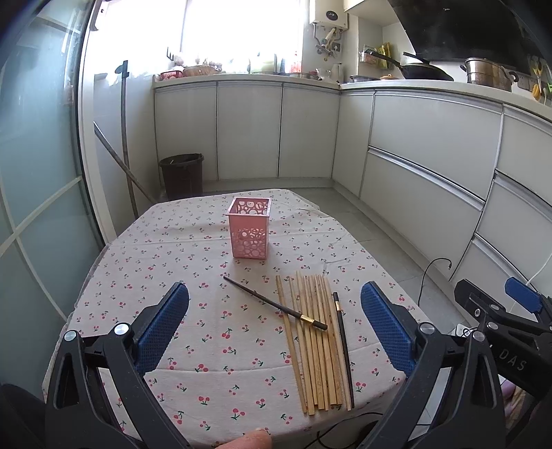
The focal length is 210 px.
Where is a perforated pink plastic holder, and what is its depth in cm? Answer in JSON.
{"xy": [249, 228], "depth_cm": 38.6}
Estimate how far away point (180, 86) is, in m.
0.988
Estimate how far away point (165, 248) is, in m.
0.431
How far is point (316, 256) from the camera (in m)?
0.435
